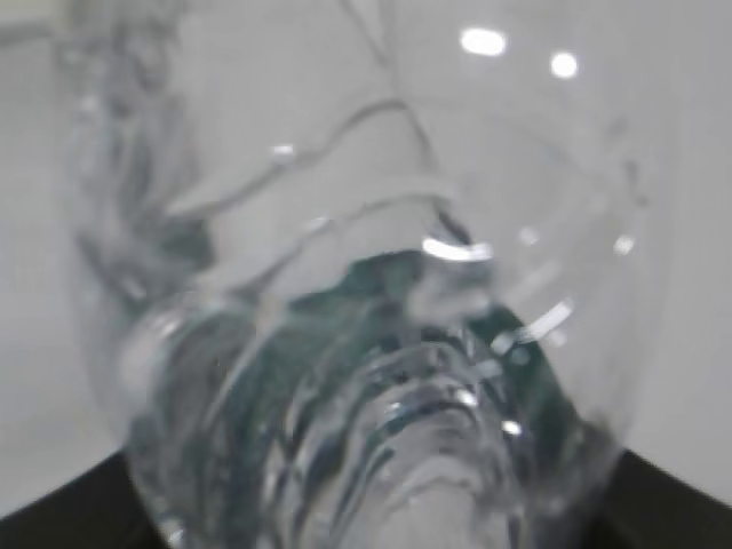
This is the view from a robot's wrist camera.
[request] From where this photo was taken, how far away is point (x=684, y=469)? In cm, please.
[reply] 39.0 cm
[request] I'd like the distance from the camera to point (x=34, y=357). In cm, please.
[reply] 25.1 cm
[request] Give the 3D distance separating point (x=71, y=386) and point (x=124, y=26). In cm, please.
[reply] 18.0 cm
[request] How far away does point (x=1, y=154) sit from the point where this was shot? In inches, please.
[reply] 9.6 in
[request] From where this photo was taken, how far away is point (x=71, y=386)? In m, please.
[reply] 0.263 m
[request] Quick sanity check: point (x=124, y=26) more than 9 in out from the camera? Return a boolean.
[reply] True
